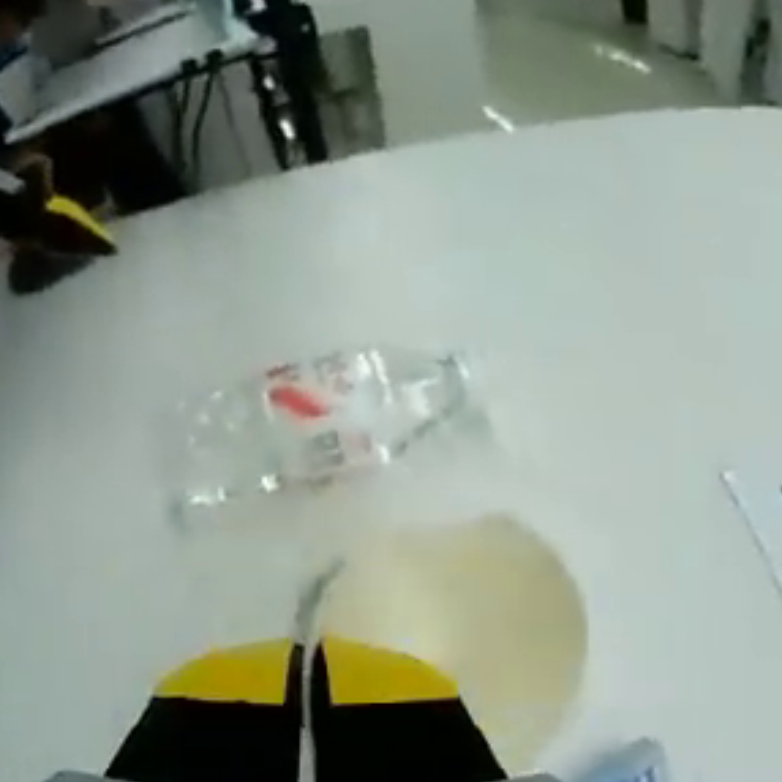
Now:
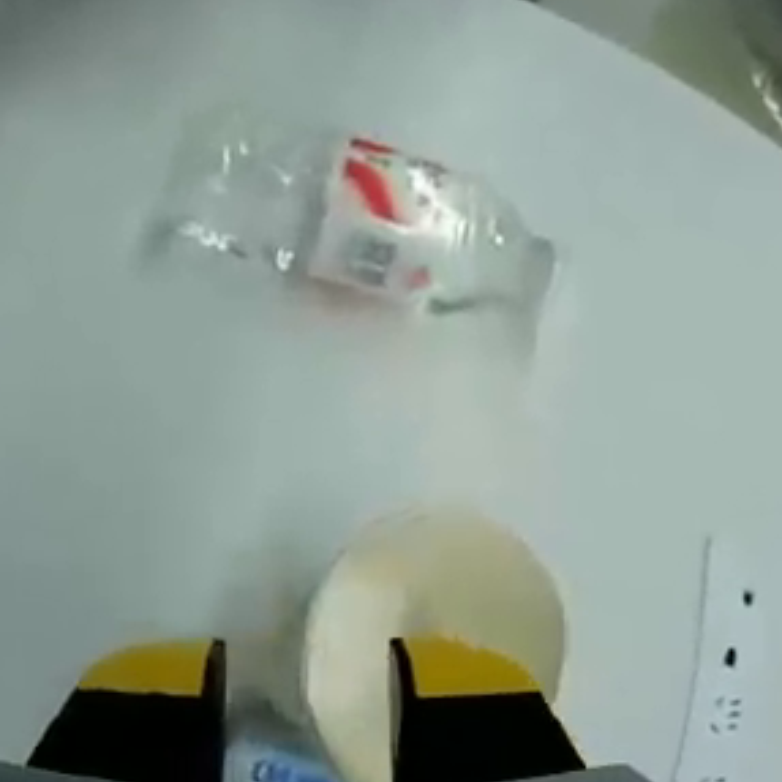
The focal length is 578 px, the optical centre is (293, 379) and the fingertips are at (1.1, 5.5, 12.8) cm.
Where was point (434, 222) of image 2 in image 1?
[356, 396]
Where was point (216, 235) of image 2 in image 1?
[214, 492]
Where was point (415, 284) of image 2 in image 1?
[367, 446]
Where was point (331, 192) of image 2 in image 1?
[271, 420]
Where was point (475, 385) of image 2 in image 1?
[457, 486]
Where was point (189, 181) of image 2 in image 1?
[178, 464]
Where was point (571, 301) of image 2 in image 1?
[506, 375]
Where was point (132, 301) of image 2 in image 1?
[175, 567]
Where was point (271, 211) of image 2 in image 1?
[243, 454]
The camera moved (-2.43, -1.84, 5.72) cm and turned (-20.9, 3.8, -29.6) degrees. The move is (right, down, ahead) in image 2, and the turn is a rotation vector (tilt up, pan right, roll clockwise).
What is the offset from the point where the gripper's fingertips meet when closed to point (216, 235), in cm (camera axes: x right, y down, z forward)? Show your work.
Same point in image 1: (214, 492)
Lens distortion: small
Corrected for the turn = (214, 492) rotated by (20.9, -3.8, 29.6) degrees = (183, 223)
Shift in x = 183 - 216 = -33 px
Pixels from centre = 183 - 293 = -110 px
Depth = (focal length * move right - pixels from centre * move ahead) / shift = (578 * (-2.43) - (-110) * 5.72) / (-33) = (-1404.54 - (-629.2)) / (-33) = -775.34 / (-33) = 23.5 cm
Right of the camera: about -3.2 cm
Down from the camera: about -6.0 cm
Offset = (right, down, depth) - fingertips = (-3.2, -6.0, 23.5) - (1.1, 5.5, 12.8) = (-4.3, -11.5, 10.7) cm
Between the fingers? no
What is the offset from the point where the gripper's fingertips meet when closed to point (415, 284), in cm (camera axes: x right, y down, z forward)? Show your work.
Same point in image 1: (367, 446)
Lens distortion: small
Corrected for the turn = (367, 446) rotated by (20.9, -3.8, 29.6) degrees = (341, 260)
Shift in x = 341 - 415 = -74 px
Pixels from centre = 341 - 293 = 48 px
Depth = (focal length * move right - pixels from centre * move ahead) / shift = (578 * (-2.43) - 48 * 5.72) / (-74) = (-1404.54 - 274.56) / (-74) = -1679.1 / (-74) = 22.7 cm
Right of the camera = (x - centre x) * depth / focal length = (415 - 293) * 22.7 / 578 = 4.8 cm
Down from the camera = (y - centre y) * depth / focal length = (284 - 379) * 22.7 / 578 = -3.7 cm
Offset = (right, down, depth) - fingertips = (4.8, -3.7, 22.7) - (1.1, 5.5, 12.8) = (3.7, -9.2, 9.9) cm
Between the fingers? no
